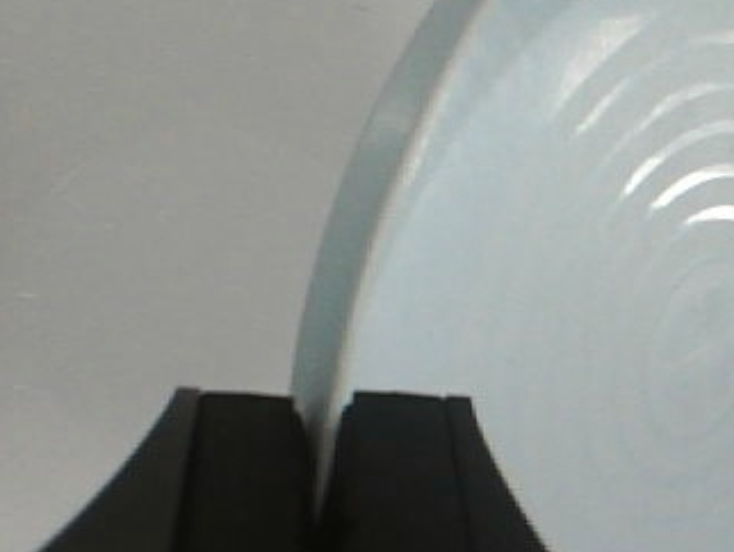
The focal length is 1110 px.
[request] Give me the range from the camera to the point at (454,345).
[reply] The point at (454,345) sits about 149 millimeters away.
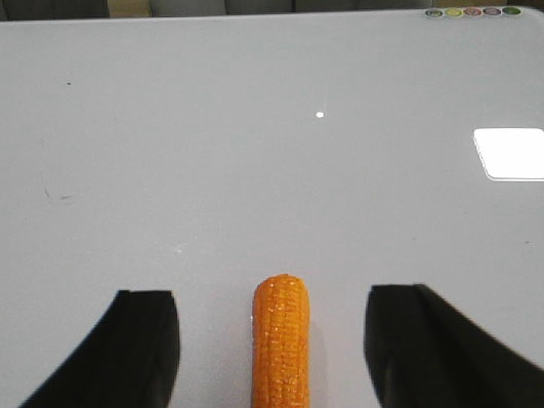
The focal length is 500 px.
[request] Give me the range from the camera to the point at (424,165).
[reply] The point at (424,165) sits about 539 millimeters away.
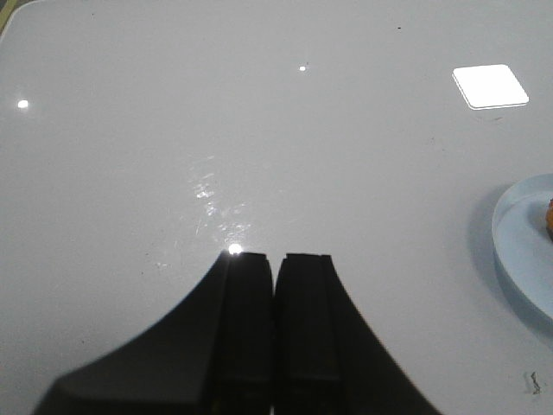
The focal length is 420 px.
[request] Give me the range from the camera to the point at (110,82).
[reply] The point at (110,82) sits about 599 millimeters away.
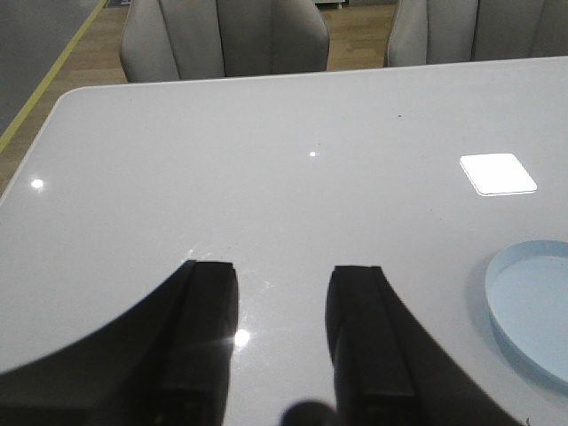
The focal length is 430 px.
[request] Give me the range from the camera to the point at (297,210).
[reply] The point at (297,210) sits about 592 millimeters away.
